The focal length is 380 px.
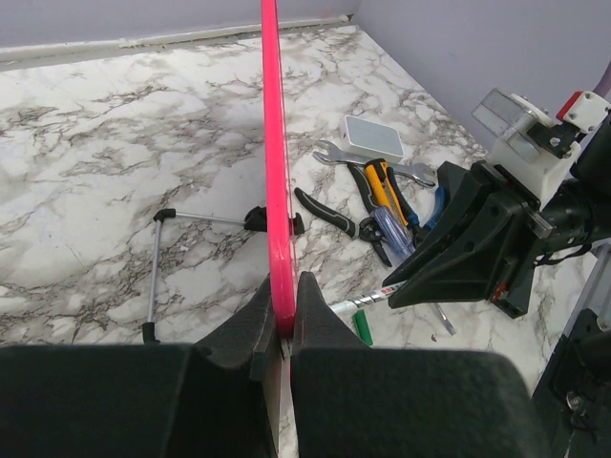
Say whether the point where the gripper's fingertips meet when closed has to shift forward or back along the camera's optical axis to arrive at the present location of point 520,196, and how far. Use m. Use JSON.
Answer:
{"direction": "forward", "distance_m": 0.115}

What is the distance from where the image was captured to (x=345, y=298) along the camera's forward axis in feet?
1.48

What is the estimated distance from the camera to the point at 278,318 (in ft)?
0.34

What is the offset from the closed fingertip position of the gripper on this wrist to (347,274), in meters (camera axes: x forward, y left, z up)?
(0.321, -0.056, -0.032)

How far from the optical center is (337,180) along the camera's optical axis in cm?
55.2

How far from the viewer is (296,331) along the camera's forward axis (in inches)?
3.54

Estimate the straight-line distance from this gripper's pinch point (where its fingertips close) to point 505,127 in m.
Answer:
0.18

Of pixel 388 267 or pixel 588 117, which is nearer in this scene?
pixel 588 117

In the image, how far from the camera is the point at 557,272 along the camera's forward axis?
63.9cm

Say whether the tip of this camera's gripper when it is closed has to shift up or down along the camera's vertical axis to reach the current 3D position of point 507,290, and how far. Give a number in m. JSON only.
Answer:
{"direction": "down", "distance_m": 0.028}

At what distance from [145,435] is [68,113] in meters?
0.52

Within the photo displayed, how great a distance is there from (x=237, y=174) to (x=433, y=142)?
409 mm

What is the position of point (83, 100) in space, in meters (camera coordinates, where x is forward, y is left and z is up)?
(0.457, 0.278, 0.164)

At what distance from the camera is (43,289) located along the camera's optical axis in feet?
1.09

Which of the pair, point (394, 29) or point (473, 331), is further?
point (394, 29)

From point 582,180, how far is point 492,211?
0.09 m

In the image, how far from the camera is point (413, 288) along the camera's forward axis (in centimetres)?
30.3

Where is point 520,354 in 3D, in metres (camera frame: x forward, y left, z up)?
(0.509, -0.292, -0.166)

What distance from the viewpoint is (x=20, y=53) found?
18.25 inches

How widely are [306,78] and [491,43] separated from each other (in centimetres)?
37.3

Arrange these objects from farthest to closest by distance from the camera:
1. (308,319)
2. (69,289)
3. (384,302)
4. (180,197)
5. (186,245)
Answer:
(384,302) → (180,197) → (186,245) → (69,289) → (308,319)

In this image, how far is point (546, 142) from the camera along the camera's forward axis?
8.94 inches

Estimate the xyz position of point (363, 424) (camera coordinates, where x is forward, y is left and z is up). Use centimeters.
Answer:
(3.0, -0.4, -1.6)

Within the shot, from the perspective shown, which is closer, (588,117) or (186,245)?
(588,117)

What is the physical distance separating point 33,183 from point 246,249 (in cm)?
22.9

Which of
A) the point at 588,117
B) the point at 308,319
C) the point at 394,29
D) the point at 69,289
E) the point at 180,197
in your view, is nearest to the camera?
the point at 308,319

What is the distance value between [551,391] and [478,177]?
383 mm
